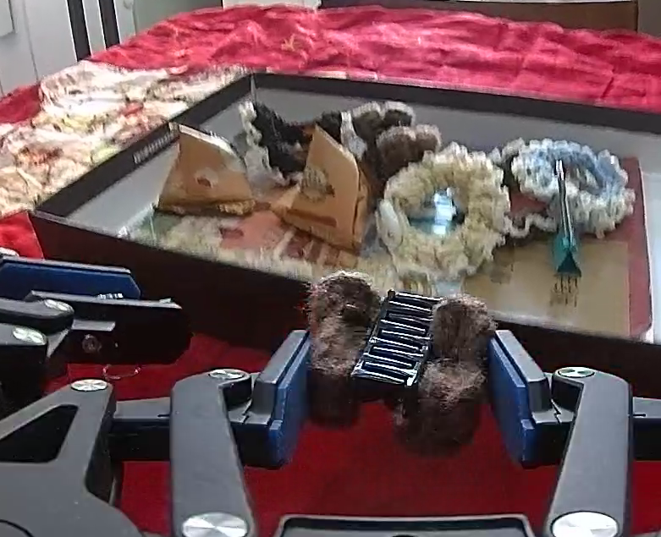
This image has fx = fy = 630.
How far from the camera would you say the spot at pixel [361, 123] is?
Roughly 333 mm
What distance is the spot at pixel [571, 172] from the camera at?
Roughly 302 mm
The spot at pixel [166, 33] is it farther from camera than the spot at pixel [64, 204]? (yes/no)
Yes
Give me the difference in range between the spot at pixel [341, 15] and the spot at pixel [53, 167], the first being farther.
Roughly 254 mm
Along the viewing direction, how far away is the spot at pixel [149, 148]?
Roughly 361 mm
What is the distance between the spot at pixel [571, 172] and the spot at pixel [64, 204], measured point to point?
Roughly 262 mm
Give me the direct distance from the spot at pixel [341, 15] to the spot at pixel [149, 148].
Roughly 404 mm
